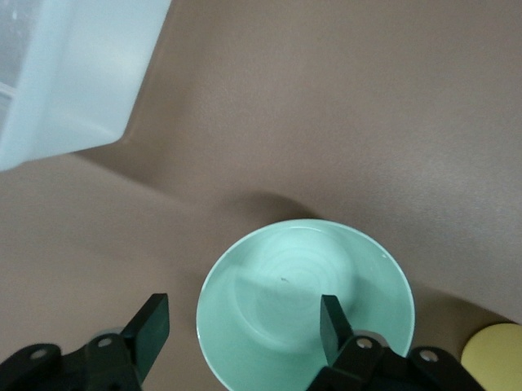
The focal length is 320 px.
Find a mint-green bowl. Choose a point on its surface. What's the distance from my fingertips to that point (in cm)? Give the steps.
Where the fingertips would meet: pixel (243, 318), depth: about 16.4 cm
Mint-green bowl: pixel (259, 297), depth: about 21.1 cm
Forward = object depth - fingertip depth = 21.1 - 16.4 = 4.7 cm
Right of the fingertips: about 0.8 cm
Down from the fingertips: about 0.4 cm
Straight-line distance = sqrt(forward^2 + right^2 + down^2) = sqrt(4.7^2 + 0.8^2 + 0.4^2) = 4.8 cm
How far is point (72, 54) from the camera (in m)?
0.118
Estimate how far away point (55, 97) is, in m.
0.118
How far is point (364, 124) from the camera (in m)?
0.197
